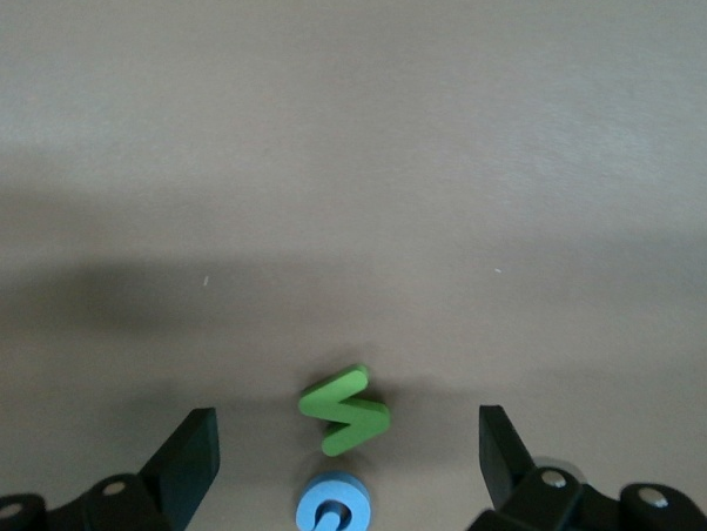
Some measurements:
For pointing at the round blue letter at [331, 505], the required shift in the wrist image is down.
